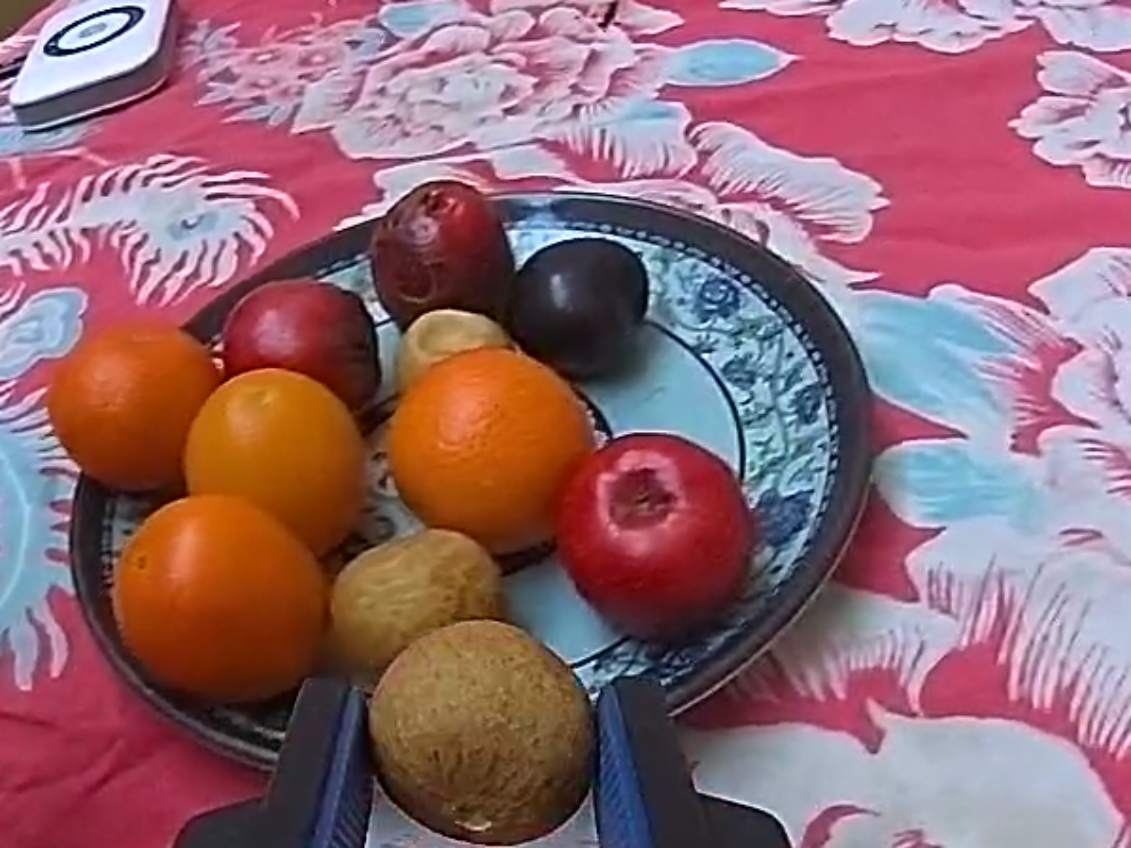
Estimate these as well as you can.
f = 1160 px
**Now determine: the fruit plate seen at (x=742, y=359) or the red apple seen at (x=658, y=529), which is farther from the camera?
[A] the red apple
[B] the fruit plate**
[B] the fruit plate

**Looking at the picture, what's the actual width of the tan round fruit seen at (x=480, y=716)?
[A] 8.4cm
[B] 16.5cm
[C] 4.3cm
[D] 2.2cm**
[D] 2.2cm

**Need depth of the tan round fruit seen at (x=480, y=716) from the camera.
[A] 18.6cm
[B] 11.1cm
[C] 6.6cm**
[B] 11.1cm

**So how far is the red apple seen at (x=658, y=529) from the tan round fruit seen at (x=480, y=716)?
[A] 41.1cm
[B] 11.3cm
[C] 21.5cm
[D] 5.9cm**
[D] 5.9cm

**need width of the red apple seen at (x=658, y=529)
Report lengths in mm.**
30mm

